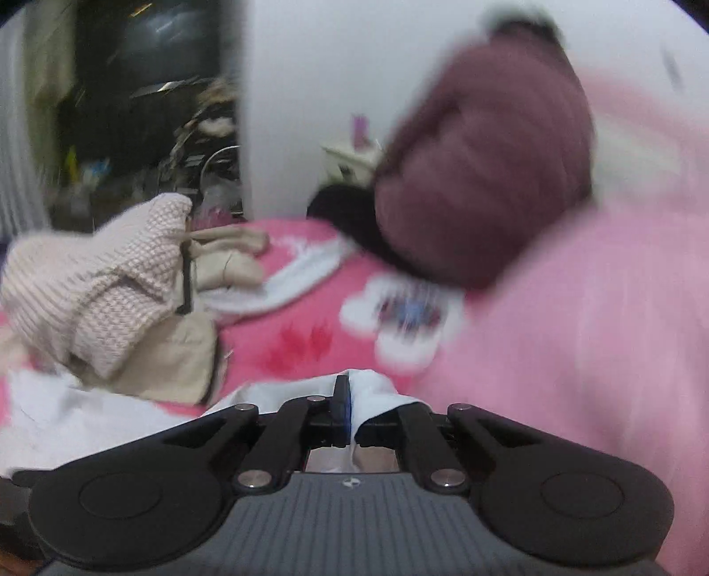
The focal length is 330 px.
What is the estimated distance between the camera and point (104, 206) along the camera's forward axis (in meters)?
2.137

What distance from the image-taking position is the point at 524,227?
0.518m

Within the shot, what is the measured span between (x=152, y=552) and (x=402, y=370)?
0.398 meters

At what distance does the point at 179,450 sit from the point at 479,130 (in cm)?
57.1

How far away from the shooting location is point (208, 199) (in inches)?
71.16

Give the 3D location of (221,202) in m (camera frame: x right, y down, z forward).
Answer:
(-0.785, -0.612, 1.805)

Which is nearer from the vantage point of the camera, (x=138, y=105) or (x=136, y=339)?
(x=136, y=339)

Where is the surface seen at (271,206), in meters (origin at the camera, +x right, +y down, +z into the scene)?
(-0.438, -0.529, 1.693)

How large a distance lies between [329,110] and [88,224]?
213.1 centimetres

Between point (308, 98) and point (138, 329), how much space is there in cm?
146.3

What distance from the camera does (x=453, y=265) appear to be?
1.912ft

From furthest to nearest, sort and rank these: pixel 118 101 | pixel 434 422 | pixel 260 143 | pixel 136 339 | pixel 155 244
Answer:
pixel 118 101 → pixel 260 143 → pixel 155 244 → pixel 136 339 → pixel 434 422

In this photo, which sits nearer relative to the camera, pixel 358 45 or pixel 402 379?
pixel 402 379

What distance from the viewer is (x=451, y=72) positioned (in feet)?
1.579

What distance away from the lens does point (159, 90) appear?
2.161 metres

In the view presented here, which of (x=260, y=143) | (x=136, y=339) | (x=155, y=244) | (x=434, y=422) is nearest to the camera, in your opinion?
(x=434, y=422)

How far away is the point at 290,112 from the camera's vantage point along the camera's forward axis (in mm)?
1413

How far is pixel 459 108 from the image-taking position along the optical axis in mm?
489

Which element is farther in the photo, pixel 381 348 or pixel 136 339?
pixel 381 348

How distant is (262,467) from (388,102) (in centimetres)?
164.4

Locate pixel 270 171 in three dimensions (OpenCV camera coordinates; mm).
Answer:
(-423, -687, 1582)

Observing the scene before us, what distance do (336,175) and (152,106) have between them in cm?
230.6

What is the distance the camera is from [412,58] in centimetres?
120.3
